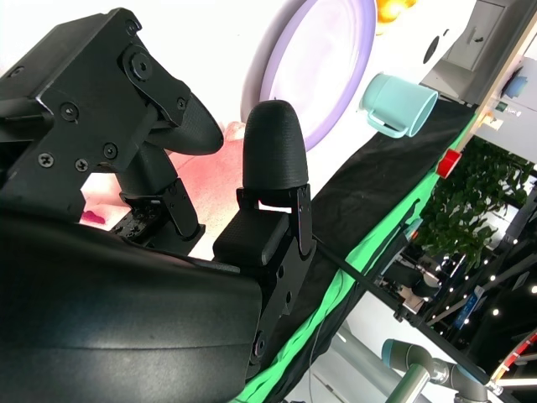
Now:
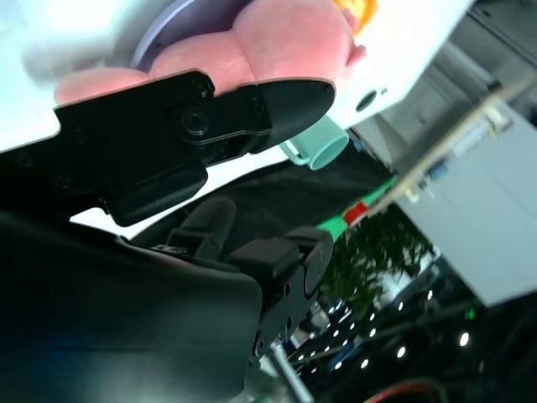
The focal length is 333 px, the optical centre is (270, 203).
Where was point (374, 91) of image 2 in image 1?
[437, 37]
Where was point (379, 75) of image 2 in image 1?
[440, 19]
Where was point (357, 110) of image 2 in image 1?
[424, 62]
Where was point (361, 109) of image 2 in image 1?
[427, 59]
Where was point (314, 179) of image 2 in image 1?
[393, 145]
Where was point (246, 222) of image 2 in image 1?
[346, 209]
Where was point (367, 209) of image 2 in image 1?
[458, 154]
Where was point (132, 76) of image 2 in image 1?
hidden
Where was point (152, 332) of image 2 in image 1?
on the gripper
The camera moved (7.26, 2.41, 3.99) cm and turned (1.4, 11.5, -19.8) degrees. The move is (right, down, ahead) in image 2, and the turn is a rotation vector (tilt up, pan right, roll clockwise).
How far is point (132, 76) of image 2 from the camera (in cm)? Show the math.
In image 1: hidden, so can't triangulate
Depth: about 24.6 cm
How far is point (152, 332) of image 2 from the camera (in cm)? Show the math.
In image 1: it moves with the camera, so can't triangulate
Depth: about 6.0 cm
